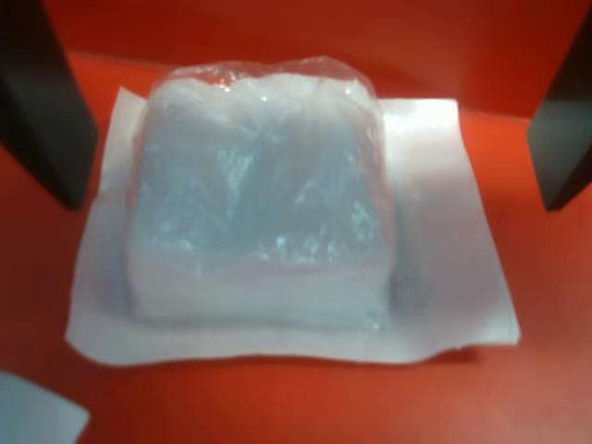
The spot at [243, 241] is 0.9 inches above the shelf.
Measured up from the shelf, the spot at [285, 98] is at 0.9 inches.
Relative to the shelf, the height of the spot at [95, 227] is 0.0 inches.
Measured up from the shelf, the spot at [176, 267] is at 0.8 inches.
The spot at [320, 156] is 1.0 inches above the shelf.
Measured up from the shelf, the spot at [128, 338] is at 0.0 inches.
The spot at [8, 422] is 1.0 inches above the shelf.
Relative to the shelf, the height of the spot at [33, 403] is 1.0 inches.
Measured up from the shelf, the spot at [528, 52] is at 0.8 inches.
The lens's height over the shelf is 4.3 inches.
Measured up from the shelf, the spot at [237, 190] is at 0.9 inches.
